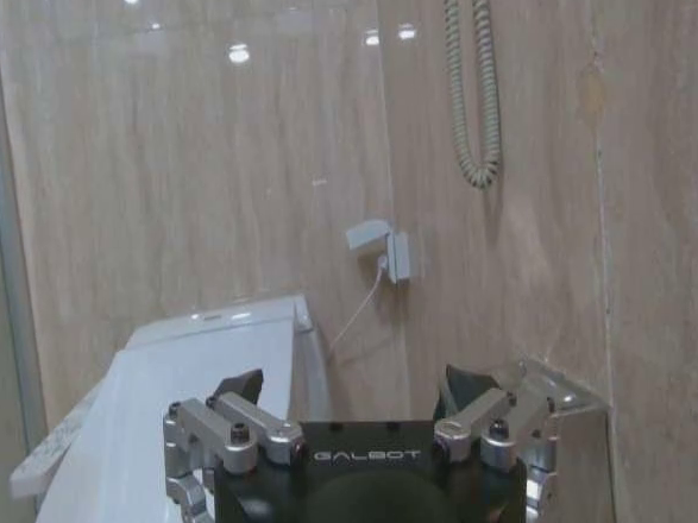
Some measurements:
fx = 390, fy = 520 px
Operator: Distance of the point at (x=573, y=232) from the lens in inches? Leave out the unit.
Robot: 13.7
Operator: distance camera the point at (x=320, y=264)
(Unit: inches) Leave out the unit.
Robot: 42.1
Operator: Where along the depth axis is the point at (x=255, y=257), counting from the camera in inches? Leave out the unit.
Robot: 41.8
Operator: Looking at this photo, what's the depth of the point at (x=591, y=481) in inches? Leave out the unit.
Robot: 12.8
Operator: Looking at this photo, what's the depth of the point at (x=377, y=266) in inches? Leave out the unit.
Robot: 41.9
